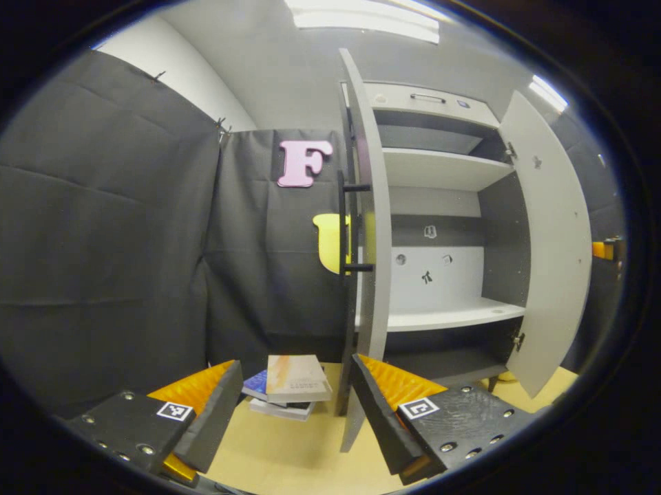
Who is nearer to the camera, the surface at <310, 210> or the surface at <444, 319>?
The surface at <444, 319>
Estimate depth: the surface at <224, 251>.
Around 961 millimeters
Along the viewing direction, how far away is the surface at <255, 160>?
Around 1077 millimeters
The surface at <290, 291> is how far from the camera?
Around 971 millimeters
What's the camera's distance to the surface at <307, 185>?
Around 1082 millimeters
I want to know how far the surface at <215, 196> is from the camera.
Around 1000 millimeters
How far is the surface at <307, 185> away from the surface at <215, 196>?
Around 484 millimeters
